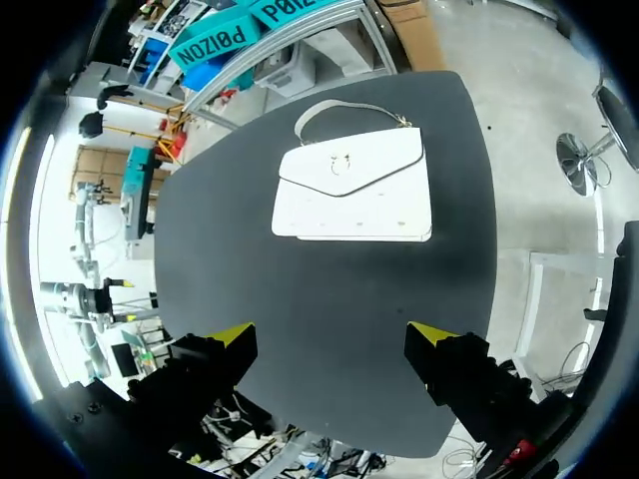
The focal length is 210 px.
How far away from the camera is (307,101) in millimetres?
331

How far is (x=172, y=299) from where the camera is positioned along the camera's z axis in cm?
63.6

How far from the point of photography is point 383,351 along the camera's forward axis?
264 mm

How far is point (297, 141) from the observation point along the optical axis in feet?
1.112

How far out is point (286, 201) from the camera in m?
0.270

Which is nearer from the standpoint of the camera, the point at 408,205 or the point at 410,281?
the point at 408,205

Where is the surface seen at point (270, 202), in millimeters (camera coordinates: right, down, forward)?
(-108, -82, 365)

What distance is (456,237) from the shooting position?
22.3 cm

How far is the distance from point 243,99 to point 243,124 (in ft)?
1.402

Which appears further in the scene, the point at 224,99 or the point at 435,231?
the point at 224,99

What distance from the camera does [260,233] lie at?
37.6 centimetres

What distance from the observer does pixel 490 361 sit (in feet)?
0.175

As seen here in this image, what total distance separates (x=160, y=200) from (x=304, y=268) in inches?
34.92

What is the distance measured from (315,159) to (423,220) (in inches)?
6.04

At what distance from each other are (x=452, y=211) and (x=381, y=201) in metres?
0.098

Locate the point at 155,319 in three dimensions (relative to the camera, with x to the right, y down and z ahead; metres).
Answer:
(-1.756, 0.729, 1.490)

